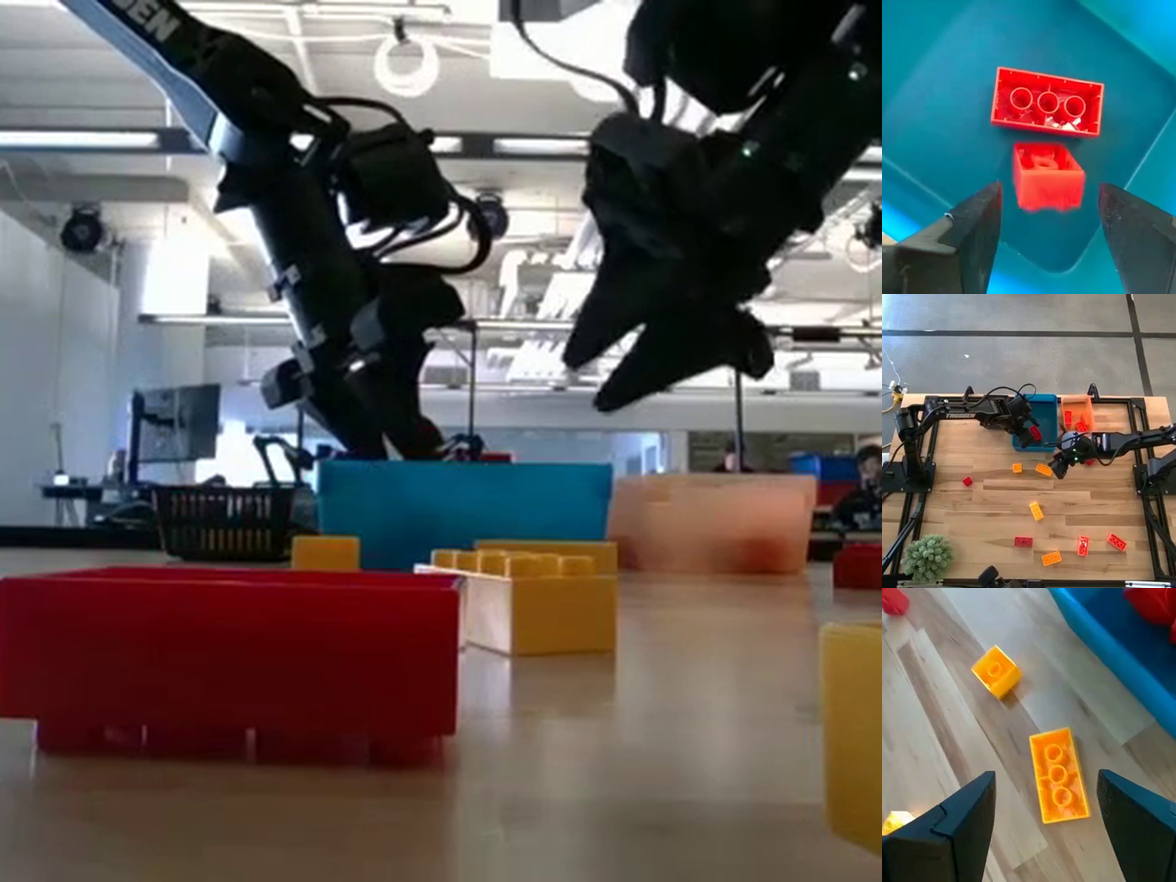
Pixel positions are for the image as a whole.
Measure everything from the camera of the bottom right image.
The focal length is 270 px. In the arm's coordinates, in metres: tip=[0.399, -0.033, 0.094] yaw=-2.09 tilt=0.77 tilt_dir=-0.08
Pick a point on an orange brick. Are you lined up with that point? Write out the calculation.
Orange brick: at (1059, 785)
Going straight down, the gripper lands at: (1084, 798)
Error right in the picture ~ -0.017 m
Error up in the picture ~ 0.010 m
Picture right, in the arm's axes = (cos(yaw), sin(yaw)) = (cos(-2.09), sin(-2.09)) = (-0.496, -0.868)
Picture up, in the arm's axes = (-sin(yaw), cos(yaw)) = (0.868, -0.496)
Move = error right * picture right + error up * picture up = -0.017 * (-0.496, -0.868) + 0.010 * (0.868, -0.496) = (0.017, 0.010) m
Goal = tip + move = (0.399, -0.033) + (0.017, 0.010) = (0.416, -0.023) m
Length of the move = sqrt(0.017**2 + 0.010**2) = 0.01972 m
Lined up (within 0.02 m)? 0.01972 < 0.02, so yes
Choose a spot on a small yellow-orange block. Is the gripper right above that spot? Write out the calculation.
Small yellow-orange block: at (995, 671)
Going straight down, the gripper lands at: (1084, 798)
Error right in the picture ~ -0.072 m
Error up in the picture ~ 0.114 m
Picture right, in the arm's axes = (cos(yaw), sin(yaw)) = (cos(-2.09), sin(-2.09)) = (-0.496, -0.868)
Picture up, in the arm's axes = (-sin(yaw), cos(yaw)) = (0.868, -0.496)
Move = error right * picture right + error up * picture up = -0.072 * (-0.496, -0.868) + 0.114 * (0.868, -0.496) = (0.135, 0.006) m
Goal = tip + move = (0.399, -0.033) + (0.135, 0.006) = (0.534, -0.027) m
Length of the move = sqrt(0.135**2 + 0.006**2) = 0.135 m
Lined up (within 0.02 m)? 0.135 >= 0.02, so no
